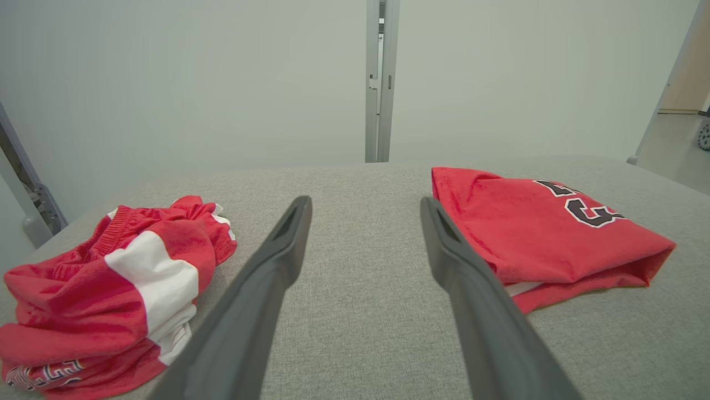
How much extra depth does the point at column 334, row 169 have over the point at column 143, row 296? (Unit: cm) No need to be exact.
Answer: 32
Could you tell me how far apart the point at column 334, row 169 and the point at column 208, row 79 really are? (Unit: cm) No need to be exact.
Answer: 48
please estimate depth for the point at column 340, row 77
(Unit: cm) No need to be exact.
Answer: 74
170 cm — is the point at column 208, row 79 closer than that to the camera?
Answer: yes
Compare the depth of the point at column 483, row 125 and the point at column 119, row 270; which is closer to the camera?
Answer: point at column 119, row 270
Depth to the point at column 372, row 175, please. (Unit: cm) No need to be exact.
Answer: 47
